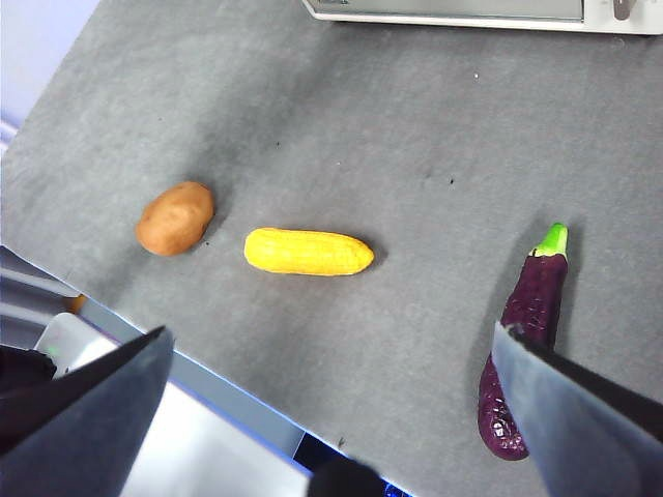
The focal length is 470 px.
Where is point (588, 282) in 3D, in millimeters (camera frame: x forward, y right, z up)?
(355, 188, -27)

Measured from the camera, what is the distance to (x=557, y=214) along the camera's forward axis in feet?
1.252

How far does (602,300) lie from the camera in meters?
0.347

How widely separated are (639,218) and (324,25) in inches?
16.42

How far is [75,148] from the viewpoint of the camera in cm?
71.6

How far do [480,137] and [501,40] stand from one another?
0.354 ft

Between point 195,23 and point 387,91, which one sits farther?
point 195,23

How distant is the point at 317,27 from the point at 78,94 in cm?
44.2

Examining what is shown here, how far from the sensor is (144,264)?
56.4cm

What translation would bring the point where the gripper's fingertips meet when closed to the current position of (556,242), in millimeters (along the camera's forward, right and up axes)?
(217, 162, 29)

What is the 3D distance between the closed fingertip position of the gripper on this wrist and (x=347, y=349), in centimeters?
29.1

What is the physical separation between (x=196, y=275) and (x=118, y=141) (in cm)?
28.7

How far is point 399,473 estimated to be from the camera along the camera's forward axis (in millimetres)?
364

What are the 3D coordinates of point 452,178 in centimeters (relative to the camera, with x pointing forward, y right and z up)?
(43.3, 10.4, 6.3)

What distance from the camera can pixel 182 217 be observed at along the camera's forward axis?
500mm

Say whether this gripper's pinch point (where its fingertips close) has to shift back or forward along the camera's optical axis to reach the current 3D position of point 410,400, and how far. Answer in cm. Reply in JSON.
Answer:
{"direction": "forward", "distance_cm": 24.6}

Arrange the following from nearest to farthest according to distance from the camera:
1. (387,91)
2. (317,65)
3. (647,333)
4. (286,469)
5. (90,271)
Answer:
(647,333)
(286,469)
(387,91)
(317,65)
(90,271)

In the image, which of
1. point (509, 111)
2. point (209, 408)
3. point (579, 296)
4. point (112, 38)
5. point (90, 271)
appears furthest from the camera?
point (112, 38)

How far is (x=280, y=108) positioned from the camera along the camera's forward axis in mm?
561

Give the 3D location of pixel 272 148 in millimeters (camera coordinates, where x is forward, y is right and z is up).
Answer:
(542, -78, 115)

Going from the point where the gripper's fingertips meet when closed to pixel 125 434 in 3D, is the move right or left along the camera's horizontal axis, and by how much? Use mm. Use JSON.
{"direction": "left", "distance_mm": 47}

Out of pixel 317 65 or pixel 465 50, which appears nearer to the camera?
pixel 465 50

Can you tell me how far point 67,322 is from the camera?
1.928 feet

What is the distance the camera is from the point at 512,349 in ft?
0.397

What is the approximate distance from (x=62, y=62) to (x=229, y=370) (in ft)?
2.291

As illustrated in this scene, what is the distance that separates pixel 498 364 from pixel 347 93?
0.444m

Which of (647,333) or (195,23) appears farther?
(195,23)
